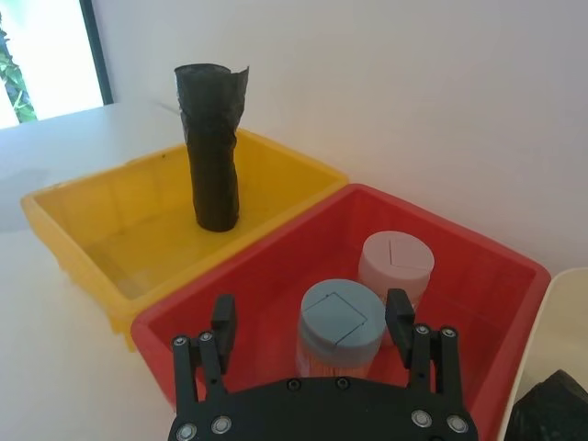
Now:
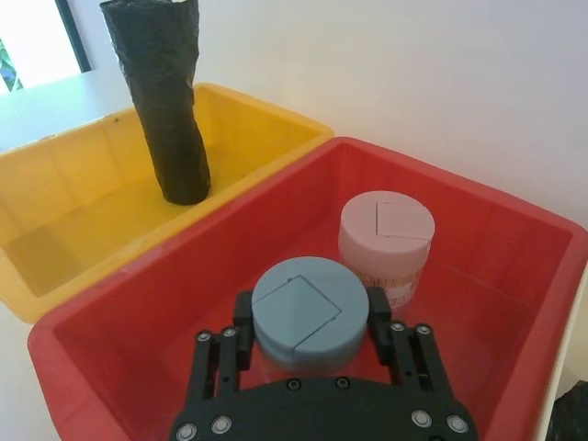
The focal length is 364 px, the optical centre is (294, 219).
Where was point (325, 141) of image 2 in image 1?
[343, 187]
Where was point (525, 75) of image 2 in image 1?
[503, 146]
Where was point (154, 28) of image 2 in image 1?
[217, 92]
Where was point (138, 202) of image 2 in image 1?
[175, 227]
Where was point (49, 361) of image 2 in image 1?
[149, 348]
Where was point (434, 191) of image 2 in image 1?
[430, 232]
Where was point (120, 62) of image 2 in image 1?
[183, 114]
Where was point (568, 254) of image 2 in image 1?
[532, 287]
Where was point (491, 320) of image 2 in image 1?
[474, 339]
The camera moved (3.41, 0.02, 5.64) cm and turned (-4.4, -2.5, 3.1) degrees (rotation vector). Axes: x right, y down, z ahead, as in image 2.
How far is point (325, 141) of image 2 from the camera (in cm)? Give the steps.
Match in image 1: (343, 187)
Lens distortion: small
Without the rotation = (343, 187) rotated by (4.4, 2.5, -3.1) degrees = (357, 155)
Disparity in x = 357 − 325 = 32 px
Pixels from centre = 357 − 294 = 63 px
Depth = (focal length × move right − pixels from centre × move ahead) / disparity = (364 × 3.41 − 63 × 5.64) / 32 = (1241.24 − 355.32) / 32 = 885.92 / 32 = 27.7 cm
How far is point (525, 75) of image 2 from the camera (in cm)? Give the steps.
Match in image 1: (503, 146)
Lens distortion: small
Without the rotation = (503, 146) rotated by (4.4, 2.5, -3.1) degrees = (524, 102)
Disparity in y = 102 − 75 = 27 px
Pixels from centre = 102 − 219 = -117 px
Depth = (focal length × move down − pixels from centre × move ahead) / disparity = (364 × 0.02 − (-117) × 5.64) / 27 = (7.28 − (-659.88)) / 27 = 667.16 / 27 = 24.7 cm
